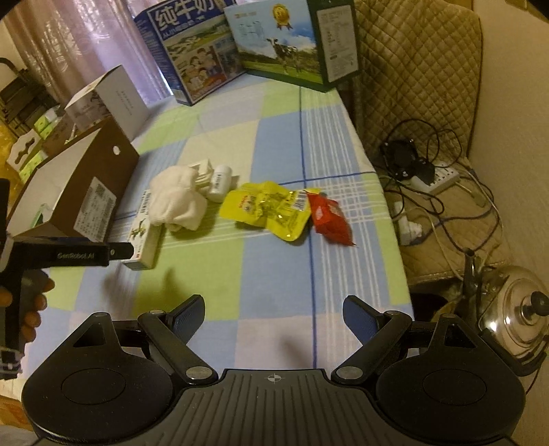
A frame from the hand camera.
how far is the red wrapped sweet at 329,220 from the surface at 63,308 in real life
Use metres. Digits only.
0.441
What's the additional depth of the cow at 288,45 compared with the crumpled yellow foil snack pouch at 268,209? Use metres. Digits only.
0.097
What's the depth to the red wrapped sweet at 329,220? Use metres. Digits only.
0.245
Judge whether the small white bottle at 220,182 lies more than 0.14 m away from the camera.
Yes.
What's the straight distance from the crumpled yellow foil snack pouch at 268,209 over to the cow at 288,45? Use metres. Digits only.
0.353
